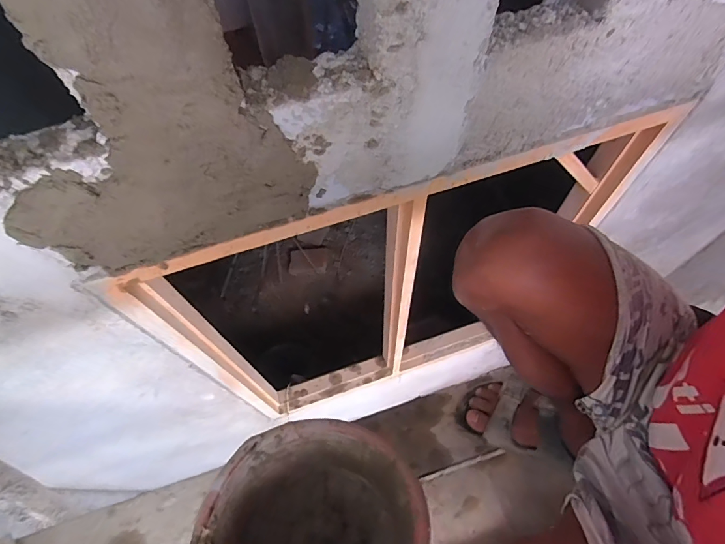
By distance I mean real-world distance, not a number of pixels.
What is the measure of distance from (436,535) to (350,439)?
0.655 feet

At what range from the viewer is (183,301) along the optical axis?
0.91m

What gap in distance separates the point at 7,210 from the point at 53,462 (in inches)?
48.63

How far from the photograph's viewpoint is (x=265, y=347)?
8.783 ft

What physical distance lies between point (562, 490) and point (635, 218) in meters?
0.92

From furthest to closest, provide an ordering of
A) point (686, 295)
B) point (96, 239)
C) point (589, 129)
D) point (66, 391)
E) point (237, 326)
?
1. point (237, 326)
2. point (686, 295)
3. point (66, 391)
4. point (589, 129)
5. point (96, 239)

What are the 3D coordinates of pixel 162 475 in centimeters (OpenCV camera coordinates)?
(-92.5, 93.7, 183.3)

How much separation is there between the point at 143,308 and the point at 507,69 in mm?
729

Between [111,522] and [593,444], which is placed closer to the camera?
[593,444]

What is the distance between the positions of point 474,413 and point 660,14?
0.66m

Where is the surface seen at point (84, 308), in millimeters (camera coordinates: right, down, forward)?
(-478, 63, 684)

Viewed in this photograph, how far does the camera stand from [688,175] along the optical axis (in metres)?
1.08

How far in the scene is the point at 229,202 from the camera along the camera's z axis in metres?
0.58

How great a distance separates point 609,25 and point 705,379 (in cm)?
52.8

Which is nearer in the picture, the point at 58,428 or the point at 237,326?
the point at 58,428

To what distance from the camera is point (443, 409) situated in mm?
654

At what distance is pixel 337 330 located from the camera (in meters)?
2.73

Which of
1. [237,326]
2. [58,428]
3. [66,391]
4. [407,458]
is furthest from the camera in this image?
[237,326]

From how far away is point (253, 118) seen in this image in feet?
1.64

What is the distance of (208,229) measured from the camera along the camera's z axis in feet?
2.02

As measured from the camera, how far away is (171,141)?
1.534ft

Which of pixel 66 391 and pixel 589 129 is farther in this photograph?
pixel 66 391

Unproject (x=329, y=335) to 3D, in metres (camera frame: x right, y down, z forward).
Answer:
(-0.226, 0.437, 2.734)
